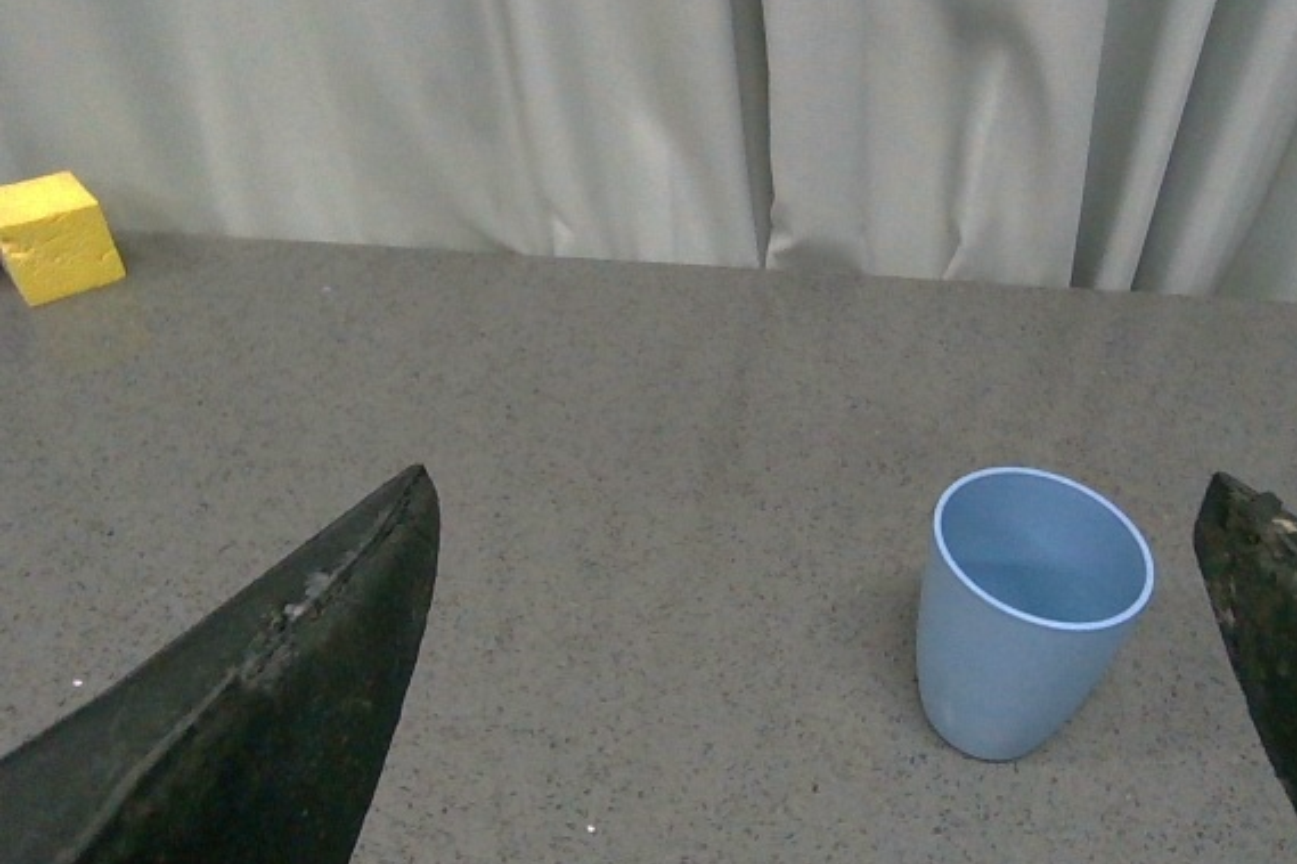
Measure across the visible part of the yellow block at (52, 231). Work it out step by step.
Real size ≈ 8.2 cm
Opposite edges: (37, 179), (72, 295)
Size in the image = √((72 − 37)² + (295 − 179)²) = 121 px
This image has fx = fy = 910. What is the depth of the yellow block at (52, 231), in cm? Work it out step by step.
Depth = focal length × real size ÷ size in the image = 910 × 8.2 ÷ 121 = 61.7 cm
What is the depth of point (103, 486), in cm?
46.4
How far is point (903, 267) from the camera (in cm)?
70.1
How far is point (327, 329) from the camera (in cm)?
59.9
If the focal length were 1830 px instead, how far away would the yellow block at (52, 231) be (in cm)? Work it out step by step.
Depth = focal length × real size ÷ size in the image = 1830 × 8.2 ÷ 121 = 124.0 cm
